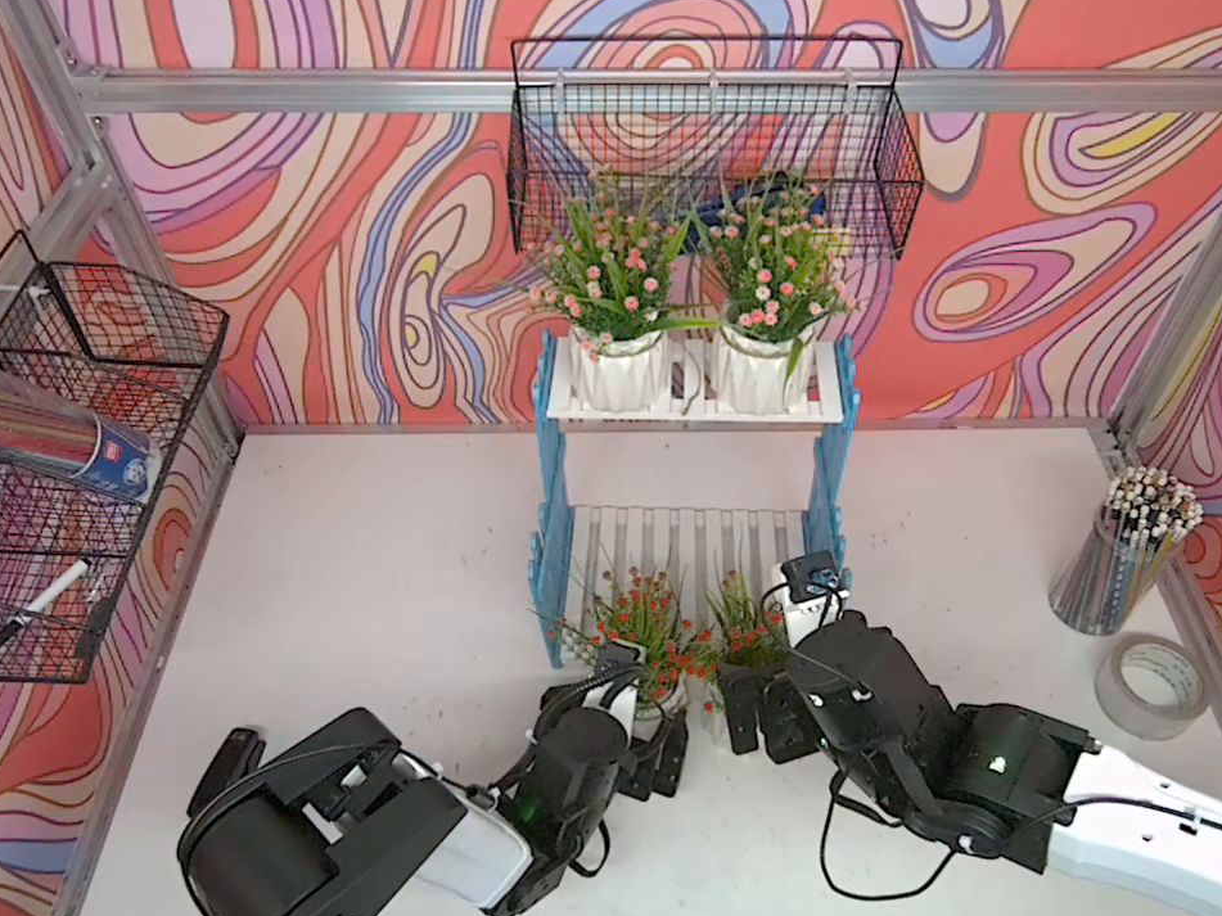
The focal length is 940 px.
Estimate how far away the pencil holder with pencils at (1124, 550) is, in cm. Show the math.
True size ≈ 18.6 cm
Endpoints: (1076, 622), (1173, 478)
Size in pixels = √((1173 − 1076)² + (622 − 478)²) = 174 px
Distance from the camera = focal length × true size ÷ size in pixels = 940 × 18.6 ÷ 174 = 100.5 cm
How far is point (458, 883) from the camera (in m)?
0.614
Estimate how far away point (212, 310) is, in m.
0.867
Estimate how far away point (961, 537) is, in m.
1.111
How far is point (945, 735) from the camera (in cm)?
56.8
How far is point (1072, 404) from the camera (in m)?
1.260
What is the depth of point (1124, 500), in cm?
91.4
